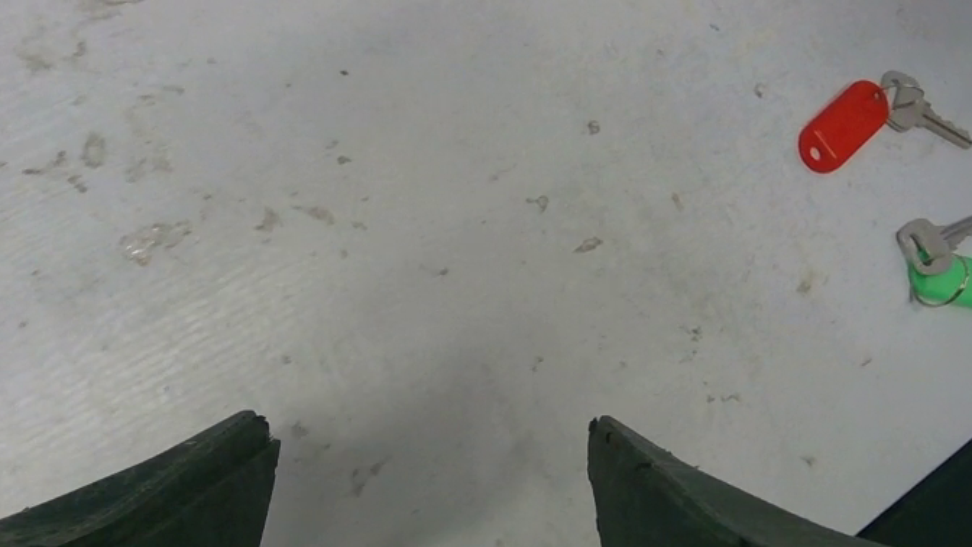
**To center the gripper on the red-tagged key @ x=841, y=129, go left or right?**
right

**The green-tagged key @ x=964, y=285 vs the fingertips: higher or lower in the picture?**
higher

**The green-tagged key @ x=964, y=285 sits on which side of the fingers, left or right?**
right

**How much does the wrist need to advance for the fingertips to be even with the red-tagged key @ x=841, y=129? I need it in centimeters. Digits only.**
15.3

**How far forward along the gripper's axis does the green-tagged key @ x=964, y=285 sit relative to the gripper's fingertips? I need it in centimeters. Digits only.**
11.1

